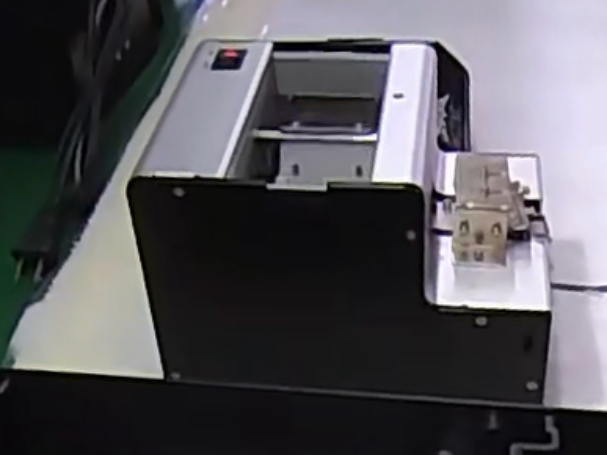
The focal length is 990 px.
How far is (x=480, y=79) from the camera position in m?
0.772

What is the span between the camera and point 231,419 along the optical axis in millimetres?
333

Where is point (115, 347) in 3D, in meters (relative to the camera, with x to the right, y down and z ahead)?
(-0.105, 0.067, 0.569)

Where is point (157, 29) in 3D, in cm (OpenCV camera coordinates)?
(-12.3, -16.7, 83.8)

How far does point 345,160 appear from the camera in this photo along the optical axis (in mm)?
465

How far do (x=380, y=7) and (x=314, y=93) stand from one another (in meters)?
0.373

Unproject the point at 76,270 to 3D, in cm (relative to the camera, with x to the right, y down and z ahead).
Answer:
(-13.1, 2.5, 58.8)

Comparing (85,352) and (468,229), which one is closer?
(468,229)

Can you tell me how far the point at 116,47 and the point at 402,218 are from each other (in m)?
0.449

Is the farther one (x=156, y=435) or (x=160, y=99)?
(x=160, y=99)

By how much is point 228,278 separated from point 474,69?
0.397m

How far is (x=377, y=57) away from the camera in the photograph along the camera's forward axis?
49.1cm

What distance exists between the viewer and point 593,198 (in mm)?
608

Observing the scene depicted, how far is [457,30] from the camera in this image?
32.15 inches

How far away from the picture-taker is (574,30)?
81.7 centimetres

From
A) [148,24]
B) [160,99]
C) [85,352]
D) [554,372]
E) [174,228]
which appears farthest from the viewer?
[148,24]

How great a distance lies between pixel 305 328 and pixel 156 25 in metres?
0.452

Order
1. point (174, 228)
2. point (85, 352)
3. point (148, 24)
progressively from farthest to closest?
point (148, 24) > point (85, 352) > point (174, 228)

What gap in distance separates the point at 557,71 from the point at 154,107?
31.9cm

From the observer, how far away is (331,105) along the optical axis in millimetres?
512

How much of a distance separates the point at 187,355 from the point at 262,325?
0.135ft

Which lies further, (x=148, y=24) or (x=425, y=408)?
(x=148, y=24)

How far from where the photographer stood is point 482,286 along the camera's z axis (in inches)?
17.52
